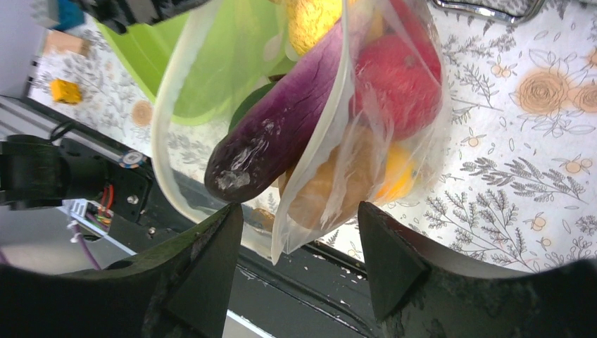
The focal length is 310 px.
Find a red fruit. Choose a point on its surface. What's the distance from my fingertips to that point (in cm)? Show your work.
Where the fingertips would meet: pixel (299, 210), depth: about 14.9 cm
Red fruit: pixel (398, 70), depth: about 17.6 cm
Ahead = object depth - fingertip depth = 17.6 - 14.9 = 2.7 cm
Right of the fingertips: about 5.7 cm
Down from the fingertips: about -7.7 cm
Distance = sqrt(ahead^2 + right^2 + down^2) = sqrt(2.7^2 + 5.7^2 + (-7.7)^2) = 10.0 cm
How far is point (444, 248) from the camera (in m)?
0.091
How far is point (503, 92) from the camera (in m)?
0.308
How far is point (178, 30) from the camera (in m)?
0.434
